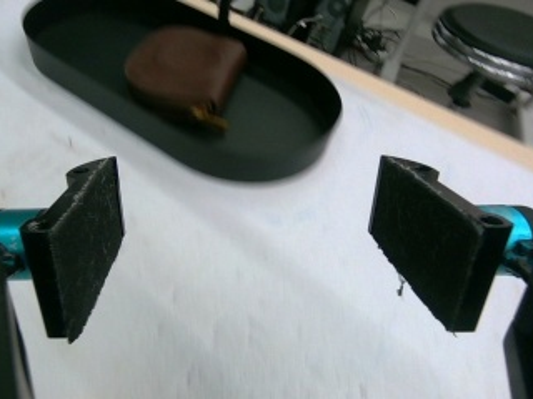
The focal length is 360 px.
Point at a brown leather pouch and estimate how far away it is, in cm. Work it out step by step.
Pixel: (185, 64)
Edge pixels: (127, 58), (231, 86)
Apparent size = √((231 − 127)² + (86 − 58)²) = 108 px
Real size ≈ 8.7 cm
Distance = focal length × real size / apparent size = 360 × 8.7 / 108 = 29.0 cm
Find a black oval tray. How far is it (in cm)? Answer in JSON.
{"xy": [84, 34], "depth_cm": 35.7}
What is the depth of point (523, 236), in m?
0.082
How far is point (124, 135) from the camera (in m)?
0.272
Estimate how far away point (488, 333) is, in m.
0.203
